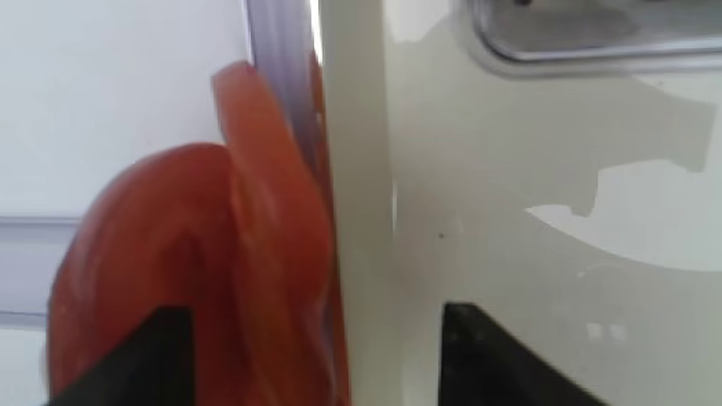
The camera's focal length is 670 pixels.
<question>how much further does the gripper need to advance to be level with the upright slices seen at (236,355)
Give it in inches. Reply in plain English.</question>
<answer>0.7 inches more.</answer>
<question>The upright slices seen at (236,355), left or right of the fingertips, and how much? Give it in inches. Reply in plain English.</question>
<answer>Close to 0.7 inches to the left.</answer>
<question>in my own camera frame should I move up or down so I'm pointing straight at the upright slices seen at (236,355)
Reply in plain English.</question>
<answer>Shift down, then it points at the upright slices seen at (236,355).</answer>
